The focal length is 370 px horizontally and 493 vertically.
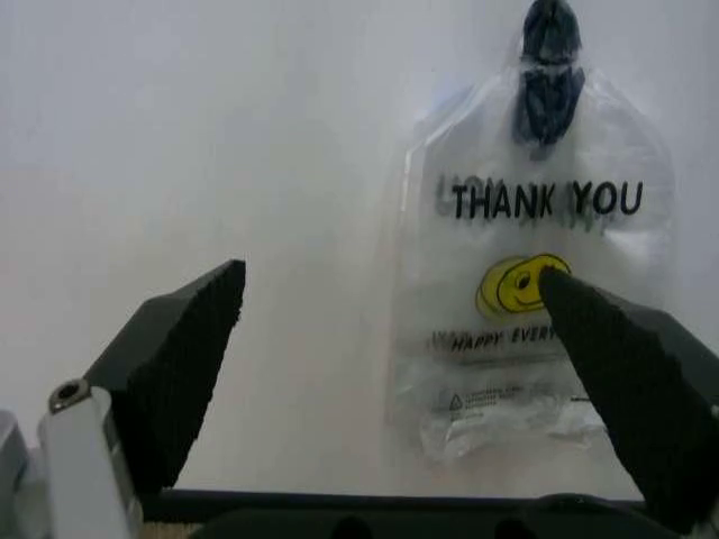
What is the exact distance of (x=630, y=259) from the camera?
444 millimetres

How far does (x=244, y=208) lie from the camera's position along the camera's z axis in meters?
0.475

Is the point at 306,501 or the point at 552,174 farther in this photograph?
the point at 306,501

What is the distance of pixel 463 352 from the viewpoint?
473 mm

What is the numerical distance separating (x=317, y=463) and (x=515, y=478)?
329mm

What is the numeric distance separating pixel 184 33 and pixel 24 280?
0.345 m

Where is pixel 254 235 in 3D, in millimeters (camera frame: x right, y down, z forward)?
(-136, -34, 485)

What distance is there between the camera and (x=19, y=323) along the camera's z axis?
0.514 meters

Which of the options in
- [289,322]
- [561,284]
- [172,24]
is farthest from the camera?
[289,322]

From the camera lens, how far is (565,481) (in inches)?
23.95

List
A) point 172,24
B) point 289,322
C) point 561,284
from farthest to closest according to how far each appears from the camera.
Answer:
point 289,322, point 172,24, point 561,284

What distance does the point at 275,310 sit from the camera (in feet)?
1.686

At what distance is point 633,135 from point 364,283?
35.2 centimetres

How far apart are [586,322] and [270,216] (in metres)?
0.423

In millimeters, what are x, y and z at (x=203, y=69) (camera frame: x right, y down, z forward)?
(-181, -179, 431)

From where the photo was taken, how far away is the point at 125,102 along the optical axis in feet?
1.442

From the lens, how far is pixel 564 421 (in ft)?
1.652

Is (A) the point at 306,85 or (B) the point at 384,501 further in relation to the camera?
(B) the point at 384,501

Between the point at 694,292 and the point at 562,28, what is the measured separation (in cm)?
36.4

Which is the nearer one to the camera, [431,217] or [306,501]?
[431,217]

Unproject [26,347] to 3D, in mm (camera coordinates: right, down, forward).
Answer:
(-479, 85, 524)

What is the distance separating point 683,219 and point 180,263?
0.688 metres

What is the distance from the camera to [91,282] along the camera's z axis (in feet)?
1.637
